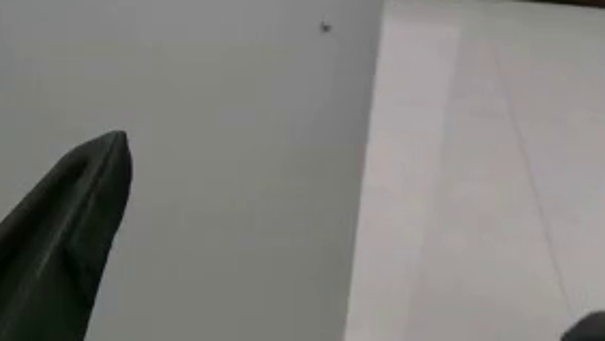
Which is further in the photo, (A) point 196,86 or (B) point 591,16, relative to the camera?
(B) point 591,16

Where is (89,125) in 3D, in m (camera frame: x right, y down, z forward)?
(-0.162, -0.035, 0.556)

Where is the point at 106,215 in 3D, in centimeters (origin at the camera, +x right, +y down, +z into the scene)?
(-3.1, 0.7, 11.7)

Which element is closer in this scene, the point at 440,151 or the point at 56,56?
the point at 56,56

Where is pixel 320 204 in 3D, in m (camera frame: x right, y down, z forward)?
(0.018, 0.029, 0.601)

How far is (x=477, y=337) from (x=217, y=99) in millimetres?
571

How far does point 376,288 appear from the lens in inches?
39.66

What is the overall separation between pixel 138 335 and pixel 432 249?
0.534 m

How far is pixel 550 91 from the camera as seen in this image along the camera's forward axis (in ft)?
4.814

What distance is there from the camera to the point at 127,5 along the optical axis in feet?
1.653

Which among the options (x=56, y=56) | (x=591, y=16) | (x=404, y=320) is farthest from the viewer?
(x=591, y=16)

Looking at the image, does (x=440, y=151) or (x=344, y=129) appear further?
(x=440, y=151)

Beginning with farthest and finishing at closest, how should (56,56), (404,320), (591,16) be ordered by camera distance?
(591,16) → (404,320) → (56,56)

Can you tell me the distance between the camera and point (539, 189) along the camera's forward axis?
119.8cm

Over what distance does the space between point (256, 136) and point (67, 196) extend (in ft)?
1.501

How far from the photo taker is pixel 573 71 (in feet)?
5.046

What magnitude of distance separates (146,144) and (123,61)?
0.073 metres

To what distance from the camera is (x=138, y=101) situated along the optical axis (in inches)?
21.57

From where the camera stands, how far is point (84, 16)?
1.662 ft

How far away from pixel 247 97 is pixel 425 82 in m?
0.990

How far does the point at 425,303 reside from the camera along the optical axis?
3.238ft

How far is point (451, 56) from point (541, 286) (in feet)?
2.327

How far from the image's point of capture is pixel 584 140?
1.320 m
